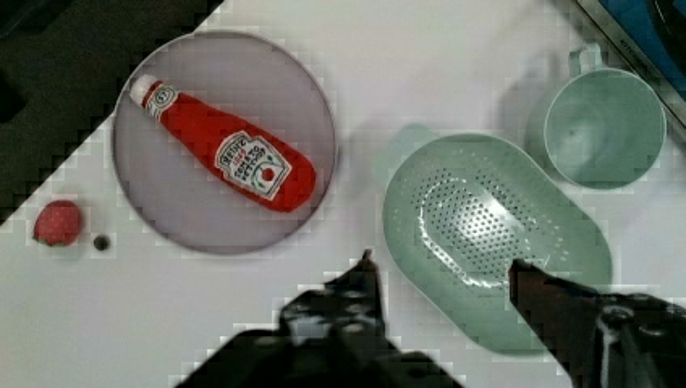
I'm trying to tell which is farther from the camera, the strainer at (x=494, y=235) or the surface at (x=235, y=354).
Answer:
The strainer at (x=494, y=235).
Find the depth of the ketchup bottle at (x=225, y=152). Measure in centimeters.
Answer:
~51.7 centimeters.
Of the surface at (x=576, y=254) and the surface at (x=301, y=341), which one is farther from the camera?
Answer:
The surface at (x=576, y=254).
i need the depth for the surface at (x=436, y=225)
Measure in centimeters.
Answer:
~54.6 centimeters.
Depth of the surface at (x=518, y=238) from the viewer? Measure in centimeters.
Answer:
~54.3 centimeters.
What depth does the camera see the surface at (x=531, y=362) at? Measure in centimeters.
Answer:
~58.3 centimeters.
